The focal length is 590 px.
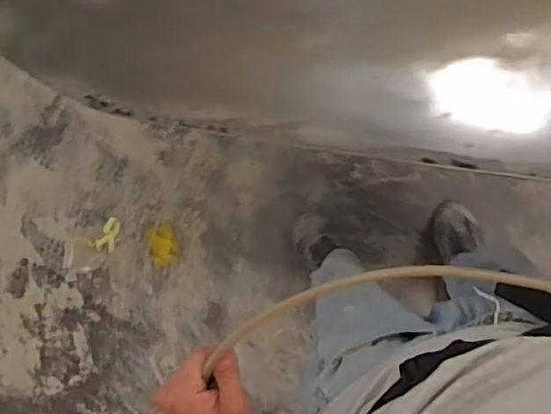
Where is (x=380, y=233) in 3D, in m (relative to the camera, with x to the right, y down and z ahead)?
(0.263, 0.065, 1.473)

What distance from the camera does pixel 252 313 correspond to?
1521 mm

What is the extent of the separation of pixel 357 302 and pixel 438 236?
75.6 cm

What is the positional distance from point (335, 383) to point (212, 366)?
16.0cm

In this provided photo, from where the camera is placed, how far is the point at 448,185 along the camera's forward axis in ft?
4.630

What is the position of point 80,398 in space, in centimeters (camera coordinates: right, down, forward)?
(-48.6, 47.4, 152.8)

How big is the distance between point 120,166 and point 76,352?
0.478 meters

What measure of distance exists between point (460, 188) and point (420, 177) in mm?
102

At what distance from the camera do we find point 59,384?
5.020 feet

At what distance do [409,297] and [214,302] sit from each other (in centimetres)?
48.2

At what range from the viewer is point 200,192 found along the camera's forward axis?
1498 millimetres

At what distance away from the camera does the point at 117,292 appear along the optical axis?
59.86 inches

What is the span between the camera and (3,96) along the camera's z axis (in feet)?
4.904

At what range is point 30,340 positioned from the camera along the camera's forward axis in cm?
152.9

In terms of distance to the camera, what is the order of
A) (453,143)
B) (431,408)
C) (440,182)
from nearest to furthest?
1. (431,408)
2. (453,143)
3. (440,182)

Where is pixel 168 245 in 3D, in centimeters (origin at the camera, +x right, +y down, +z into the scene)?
(-27.2, 9.6, 151.6)

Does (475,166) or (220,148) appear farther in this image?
(220,148)

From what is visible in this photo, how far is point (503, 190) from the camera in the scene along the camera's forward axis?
141.0 cm

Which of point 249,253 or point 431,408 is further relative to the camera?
point 249,253

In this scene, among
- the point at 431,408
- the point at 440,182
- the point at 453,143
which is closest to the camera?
the point at 431,408

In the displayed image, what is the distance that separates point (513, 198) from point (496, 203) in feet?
0.150

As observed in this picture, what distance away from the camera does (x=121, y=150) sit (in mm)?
1502

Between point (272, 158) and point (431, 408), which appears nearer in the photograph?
point (431, 408)
